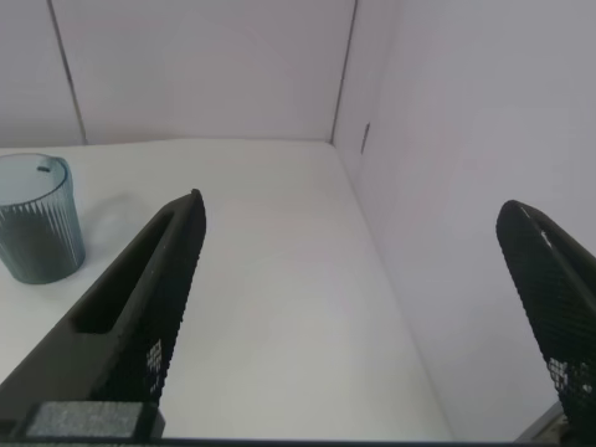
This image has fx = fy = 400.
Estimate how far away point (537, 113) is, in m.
0.269
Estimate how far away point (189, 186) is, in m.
0.562
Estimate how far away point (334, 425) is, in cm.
34.6
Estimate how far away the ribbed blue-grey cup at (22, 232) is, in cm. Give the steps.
True size: about 12.8 cm
Endpoints: (9, 156), (31, 283)
Apparent size = sqrt((31 - 9)^2 + (283 - 156)^2) = 129 px
Depth = focal length * true size / apparent size = 400 * 12.8 / 129 = 39.7 cm
